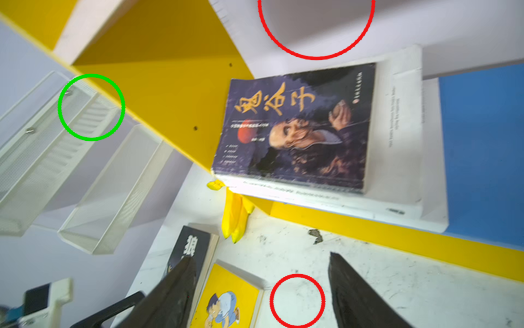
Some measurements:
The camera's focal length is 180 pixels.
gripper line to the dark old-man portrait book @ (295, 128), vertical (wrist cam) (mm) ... up 19
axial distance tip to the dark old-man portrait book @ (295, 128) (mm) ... 161
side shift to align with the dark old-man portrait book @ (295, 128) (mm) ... right 44
